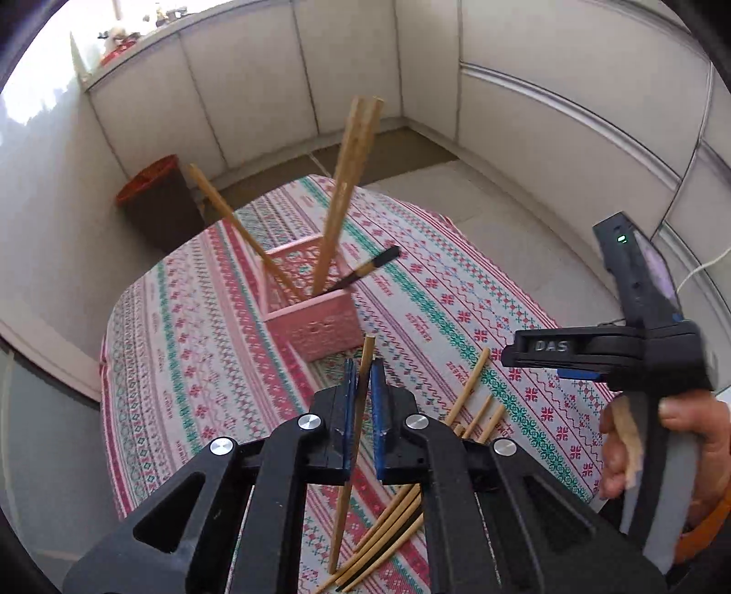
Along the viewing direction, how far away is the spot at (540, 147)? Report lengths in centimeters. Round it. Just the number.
57

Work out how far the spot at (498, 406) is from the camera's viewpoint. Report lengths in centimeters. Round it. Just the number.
24

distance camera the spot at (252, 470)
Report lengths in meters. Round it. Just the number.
0.06

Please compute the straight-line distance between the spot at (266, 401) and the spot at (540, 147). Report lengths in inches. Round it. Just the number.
33

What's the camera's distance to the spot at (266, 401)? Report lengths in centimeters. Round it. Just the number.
27

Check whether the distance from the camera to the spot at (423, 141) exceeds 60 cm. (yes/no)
Yes.

